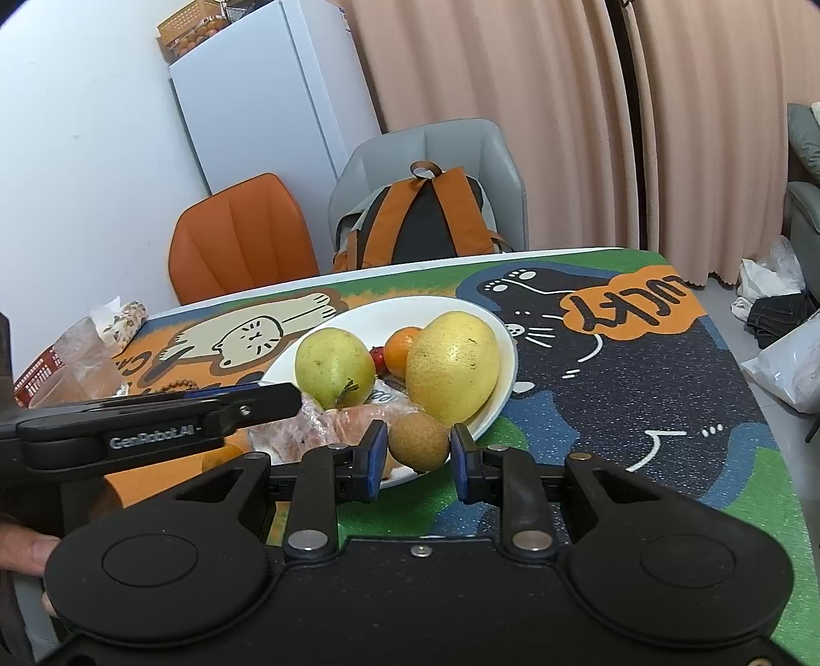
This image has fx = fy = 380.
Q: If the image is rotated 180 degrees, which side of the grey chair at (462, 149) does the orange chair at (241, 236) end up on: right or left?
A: Right
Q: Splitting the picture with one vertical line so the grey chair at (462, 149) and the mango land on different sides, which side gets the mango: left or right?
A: Left
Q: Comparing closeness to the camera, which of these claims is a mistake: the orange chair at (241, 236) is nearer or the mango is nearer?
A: The orange chair is nearer
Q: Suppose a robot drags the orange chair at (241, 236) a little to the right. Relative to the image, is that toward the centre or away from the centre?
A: Toward the centre
